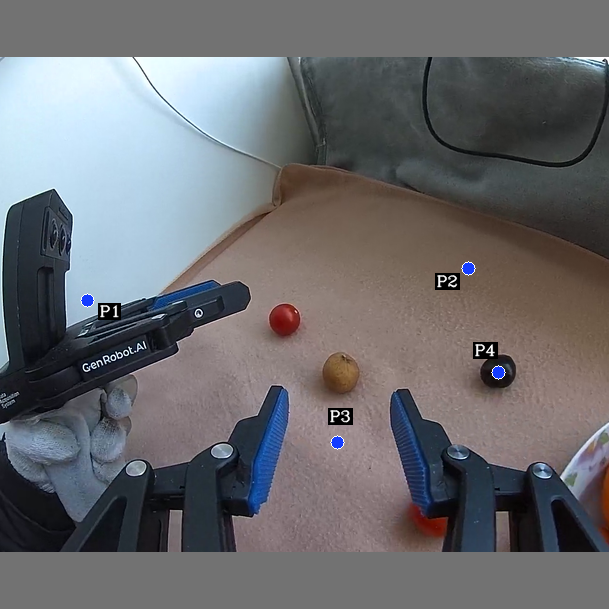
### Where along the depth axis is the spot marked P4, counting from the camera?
About 15.1 centimetres.

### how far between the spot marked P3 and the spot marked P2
About 18.0 centimetres.

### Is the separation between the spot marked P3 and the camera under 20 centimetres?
Yes.

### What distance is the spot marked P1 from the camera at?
About 26.8 centimetres.

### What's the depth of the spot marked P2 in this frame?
About 22.8 centimetres.

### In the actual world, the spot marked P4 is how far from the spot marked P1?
About 38.7 centimetres.

